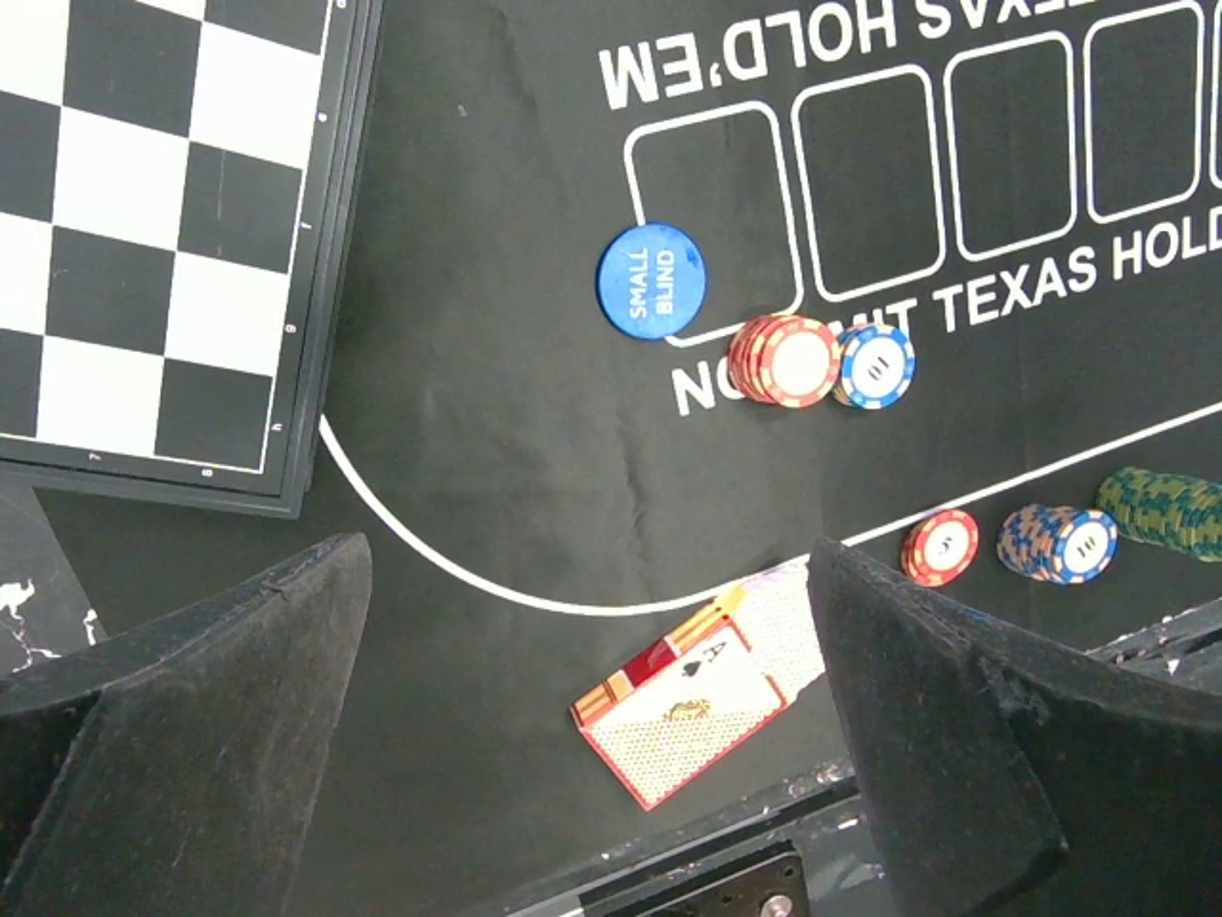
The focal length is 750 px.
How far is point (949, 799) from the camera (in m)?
0.093
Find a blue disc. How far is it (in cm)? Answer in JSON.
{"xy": [652, 272], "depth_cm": 32.4}
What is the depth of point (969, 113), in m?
0.347
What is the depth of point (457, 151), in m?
0.294
